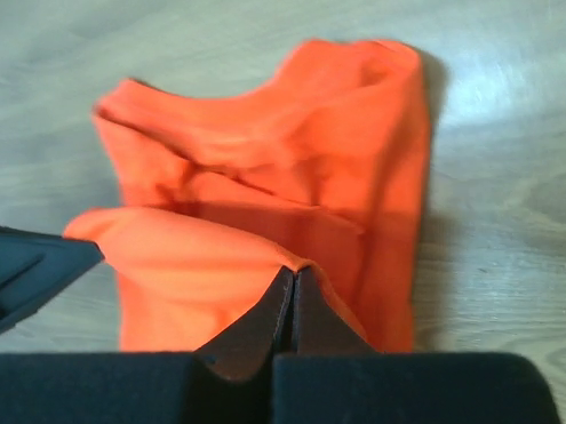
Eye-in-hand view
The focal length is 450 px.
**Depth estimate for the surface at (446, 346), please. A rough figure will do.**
21 cm.

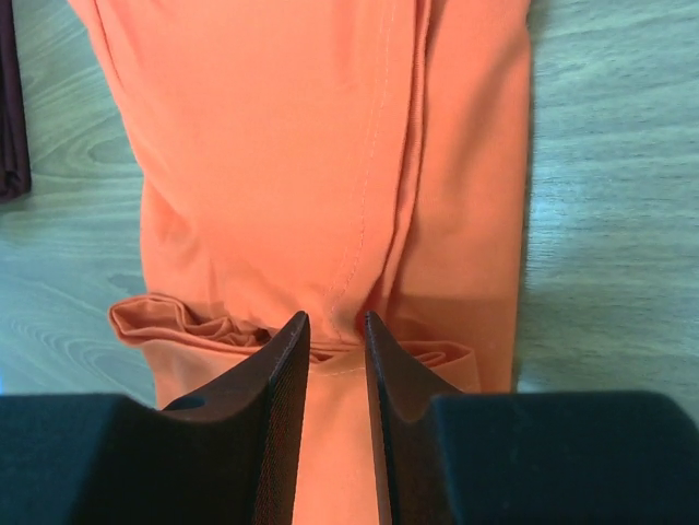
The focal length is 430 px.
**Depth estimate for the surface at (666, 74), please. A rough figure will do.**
11 cm.

